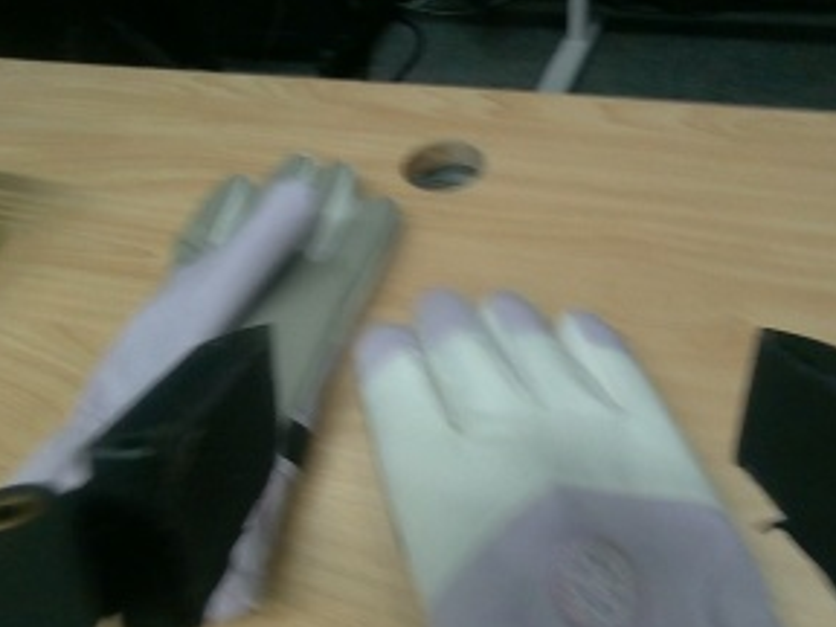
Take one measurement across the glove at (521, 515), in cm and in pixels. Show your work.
True size ≈ 10.2 cm
Opposite edges: (405, 548), (698, 465)
Apparent size = √((698 - 405)² + (548 - 465)²) = 305 px
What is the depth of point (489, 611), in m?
0.185
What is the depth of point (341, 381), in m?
0.287
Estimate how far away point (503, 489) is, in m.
0.202
